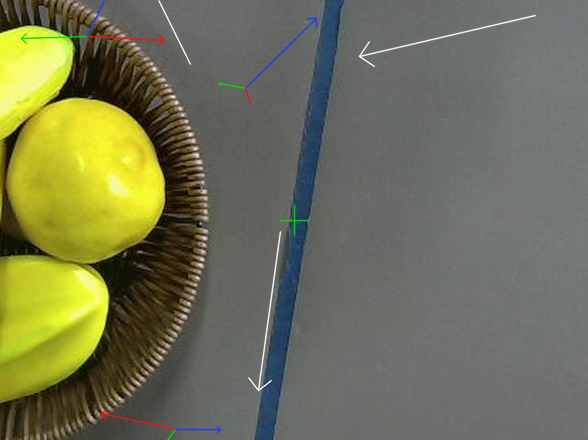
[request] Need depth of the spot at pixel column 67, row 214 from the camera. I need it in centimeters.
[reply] Approximately 28.2 cm.
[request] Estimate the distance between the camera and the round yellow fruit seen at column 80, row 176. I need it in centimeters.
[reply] Approximately 28.0 cm.
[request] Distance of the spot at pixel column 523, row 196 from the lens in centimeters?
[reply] Maybe 36.3 cm.
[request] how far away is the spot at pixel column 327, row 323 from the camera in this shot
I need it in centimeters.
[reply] Roughly 36.5 cm.
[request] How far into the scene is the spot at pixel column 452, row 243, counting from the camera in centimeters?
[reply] That's 36.4 cm.
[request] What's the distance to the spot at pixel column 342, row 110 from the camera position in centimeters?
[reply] Roughly 35.7 cm from the viewpoint.
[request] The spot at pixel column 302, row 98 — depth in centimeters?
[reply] The camera is 35.6 cm from the spot at pixel column 302, row 98.
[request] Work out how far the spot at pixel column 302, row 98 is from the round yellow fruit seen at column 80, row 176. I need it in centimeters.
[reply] They're about 13.2 cm apart.
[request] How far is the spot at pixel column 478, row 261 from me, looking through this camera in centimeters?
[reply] Estimated at 36.5 cm.
